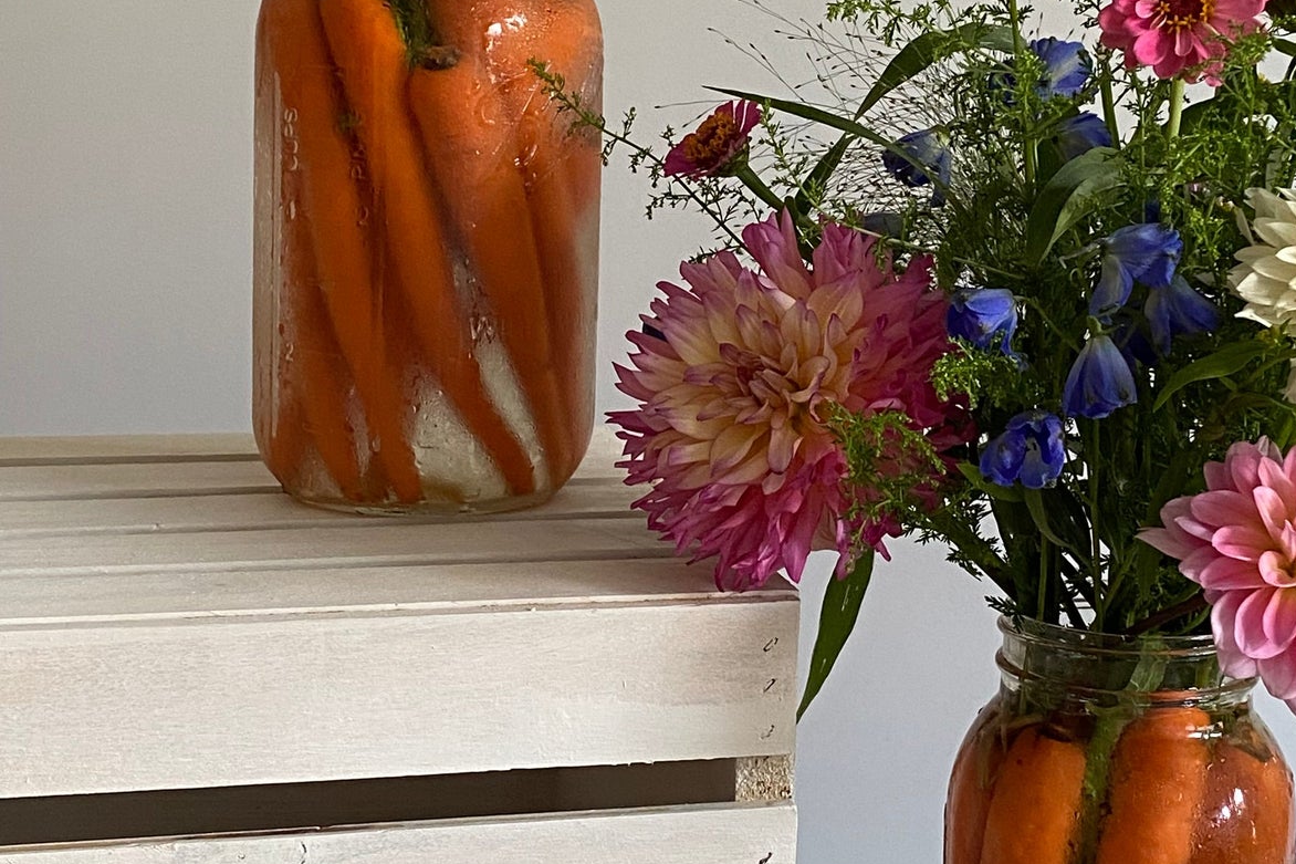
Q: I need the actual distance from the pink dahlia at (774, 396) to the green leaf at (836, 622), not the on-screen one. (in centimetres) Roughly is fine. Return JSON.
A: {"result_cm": 9}
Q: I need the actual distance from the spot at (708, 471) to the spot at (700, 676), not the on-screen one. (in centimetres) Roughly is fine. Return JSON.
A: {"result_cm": 7}
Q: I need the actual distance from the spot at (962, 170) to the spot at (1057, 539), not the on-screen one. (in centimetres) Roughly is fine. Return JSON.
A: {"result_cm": 12}
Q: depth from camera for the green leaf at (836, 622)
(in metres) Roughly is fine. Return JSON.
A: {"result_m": 1.11}
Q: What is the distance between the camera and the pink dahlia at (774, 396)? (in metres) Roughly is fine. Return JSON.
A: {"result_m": 1.07}
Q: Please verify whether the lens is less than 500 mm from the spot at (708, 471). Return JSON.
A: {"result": false}
